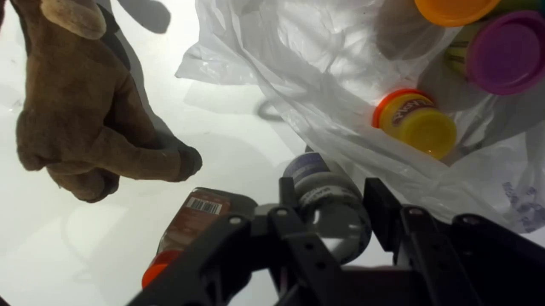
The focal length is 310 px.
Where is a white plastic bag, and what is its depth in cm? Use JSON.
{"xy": [328, 52], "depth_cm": 24.8}
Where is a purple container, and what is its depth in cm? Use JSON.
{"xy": [496, 49], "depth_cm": 19.9}
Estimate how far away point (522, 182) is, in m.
0.208
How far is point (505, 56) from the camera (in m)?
0.200
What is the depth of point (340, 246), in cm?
15.5
